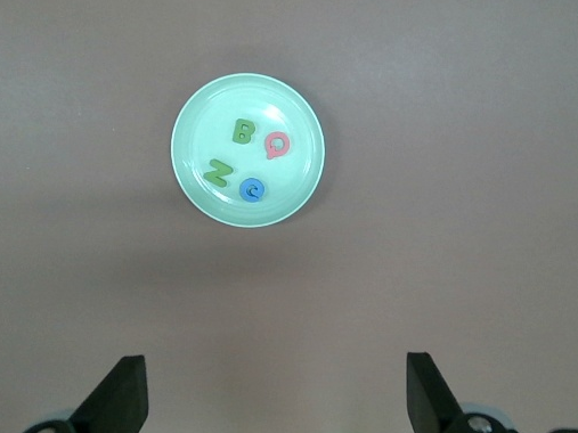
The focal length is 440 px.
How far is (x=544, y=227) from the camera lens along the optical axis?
1.949ft

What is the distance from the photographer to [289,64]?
1.862 feet

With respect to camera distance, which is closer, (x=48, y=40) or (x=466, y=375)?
(x=48, y=40)

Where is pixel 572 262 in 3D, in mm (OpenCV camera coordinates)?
(399, 65, 602)

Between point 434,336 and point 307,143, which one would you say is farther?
point 434,336

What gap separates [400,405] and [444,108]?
436mm

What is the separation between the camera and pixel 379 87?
0.567m

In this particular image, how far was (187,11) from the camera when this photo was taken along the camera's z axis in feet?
1.839

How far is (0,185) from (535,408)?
83.9 cm

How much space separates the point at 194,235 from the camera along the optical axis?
2.042 ft

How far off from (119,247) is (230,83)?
0.916ft

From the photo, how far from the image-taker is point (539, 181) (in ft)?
1.907

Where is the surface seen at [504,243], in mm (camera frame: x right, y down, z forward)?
(300, 37, 602)

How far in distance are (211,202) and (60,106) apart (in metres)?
0.239

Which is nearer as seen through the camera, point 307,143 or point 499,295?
point 307,143

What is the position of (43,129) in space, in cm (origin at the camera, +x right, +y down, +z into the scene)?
(-33.1, -11.8, 60.2)

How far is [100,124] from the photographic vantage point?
597mm

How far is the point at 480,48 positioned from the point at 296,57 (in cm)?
23.7

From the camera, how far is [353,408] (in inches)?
26.26

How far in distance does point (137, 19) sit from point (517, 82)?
500mm

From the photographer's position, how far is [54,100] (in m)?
0.593
